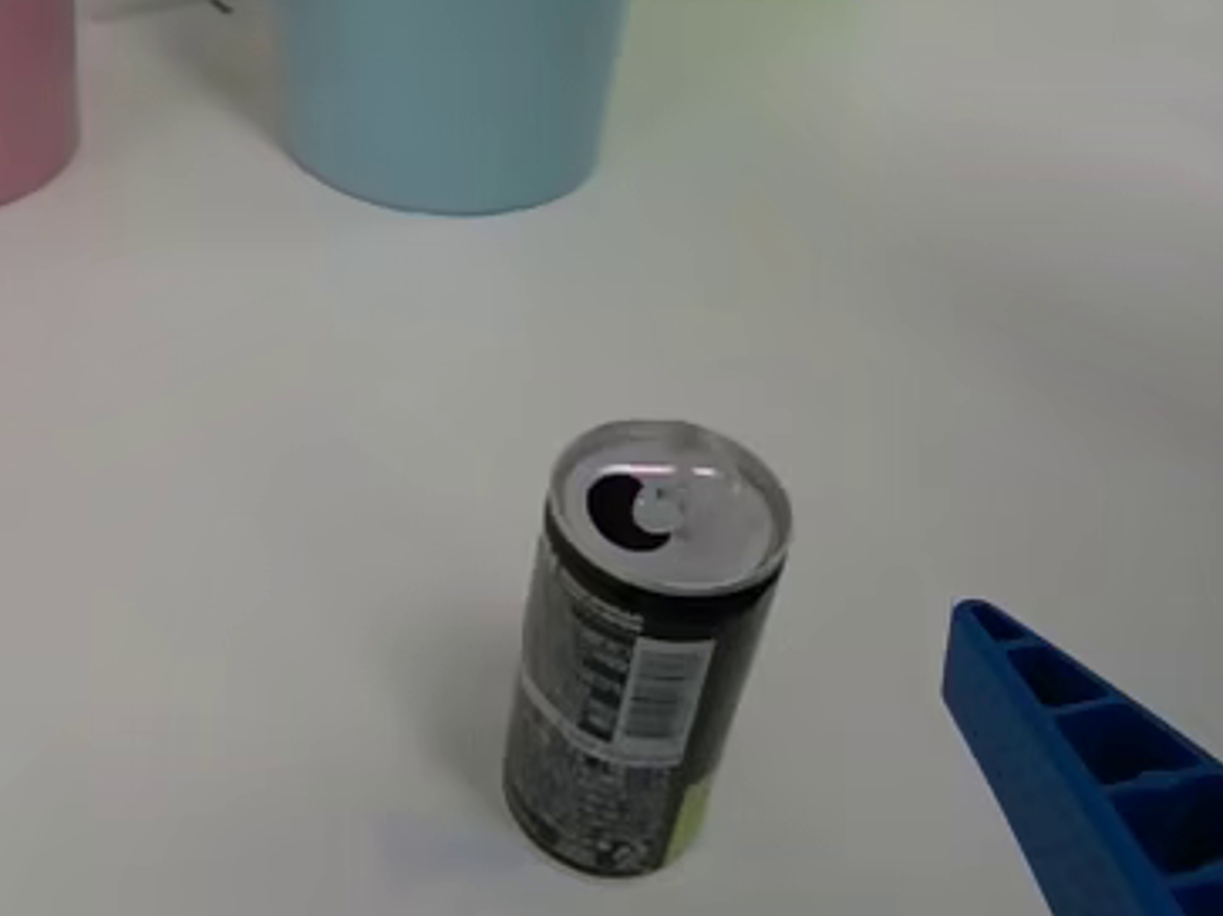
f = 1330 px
Measured along its longest side, the upright aluminum can is about 11.3 cm.
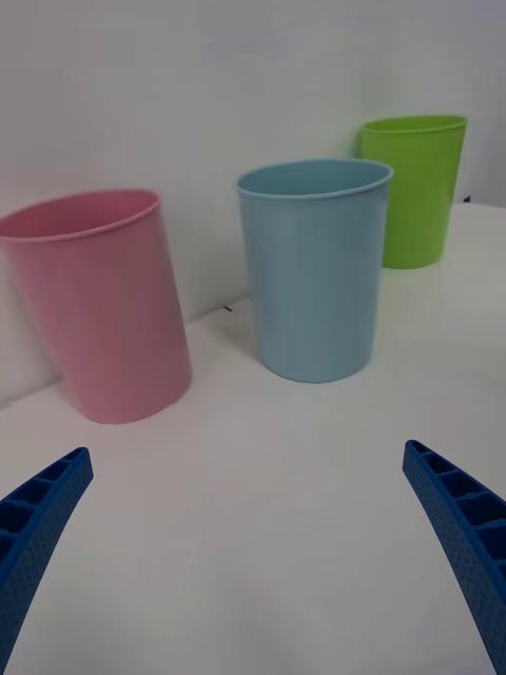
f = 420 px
Measured along its longest side, the light blue bin at [313, 268] is about 26.8 cm.
